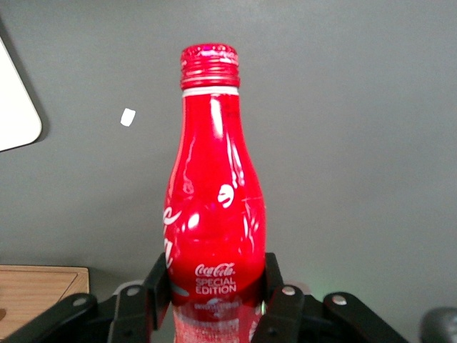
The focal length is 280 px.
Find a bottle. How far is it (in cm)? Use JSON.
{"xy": [215, 231], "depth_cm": 11.8}
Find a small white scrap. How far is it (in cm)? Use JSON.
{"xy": [129, 113], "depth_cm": 47.2}
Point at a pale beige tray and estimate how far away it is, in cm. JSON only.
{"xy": [31, 289], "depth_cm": 47.7}
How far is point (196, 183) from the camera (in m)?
0.12
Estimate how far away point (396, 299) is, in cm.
66.2
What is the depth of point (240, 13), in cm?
44.5
